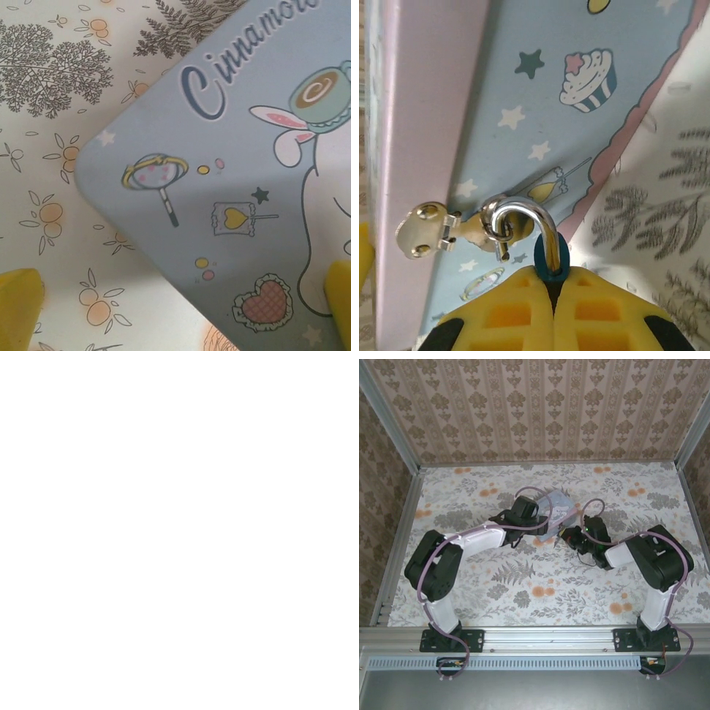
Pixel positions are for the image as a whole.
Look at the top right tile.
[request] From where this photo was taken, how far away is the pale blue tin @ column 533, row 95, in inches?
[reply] About 2.8 in
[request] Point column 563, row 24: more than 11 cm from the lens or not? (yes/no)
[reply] No
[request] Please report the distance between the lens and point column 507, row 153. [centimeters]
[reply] About 7.9 cm
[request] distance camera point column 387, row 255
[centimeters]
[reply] About 8.5 cm
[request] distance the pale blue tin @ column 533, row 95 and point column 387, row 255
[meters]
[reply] About 0.062 m
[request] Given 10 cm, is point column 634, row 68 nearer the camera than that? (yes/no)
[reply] Yes
